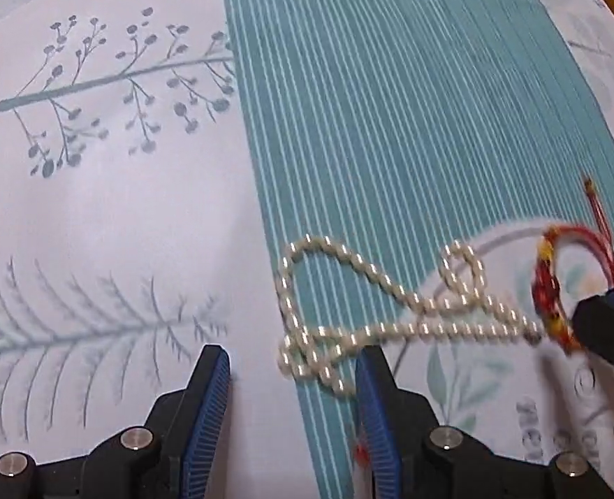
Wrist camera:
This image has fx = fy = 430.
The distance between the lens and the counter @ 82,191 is 14.0 centimeters.
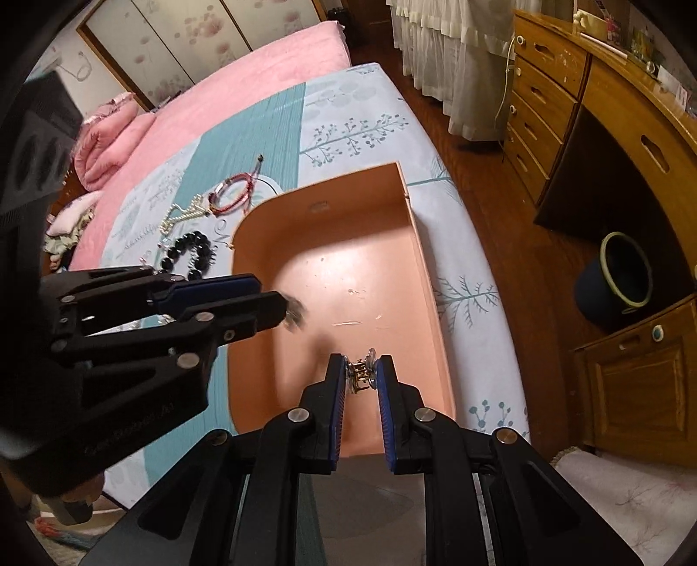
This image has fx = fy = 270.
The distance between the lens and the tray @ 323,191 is 18.7 centimeters.
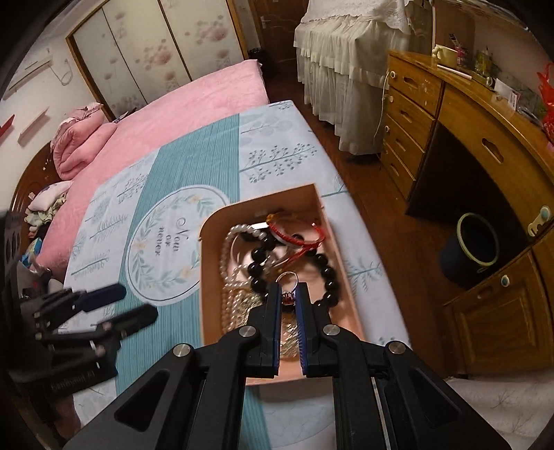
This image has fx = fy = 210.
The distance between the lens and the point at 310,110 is 164.8 centimeters.
